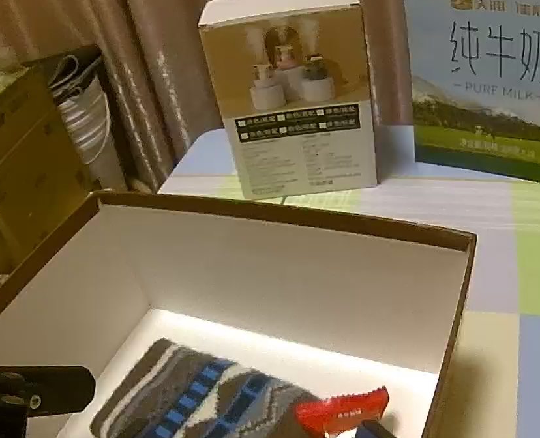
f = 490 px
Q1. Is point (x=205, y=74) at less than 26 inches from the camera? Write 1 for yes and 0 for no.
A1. 0

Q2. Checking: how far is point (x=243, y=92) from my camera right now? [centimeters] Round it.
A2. approx. 41 centimeters

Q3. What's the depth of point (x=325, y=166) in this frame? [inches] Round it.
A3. approx. 18 inches

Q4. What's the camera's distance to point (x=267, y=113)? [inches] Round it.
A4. approx. 16 inches

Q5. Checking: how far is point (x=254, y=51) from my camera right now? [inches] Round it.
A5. approx. 15 inches

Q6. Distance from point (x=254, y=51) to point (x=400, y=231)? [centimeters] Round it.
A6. approx. 22 centimeters

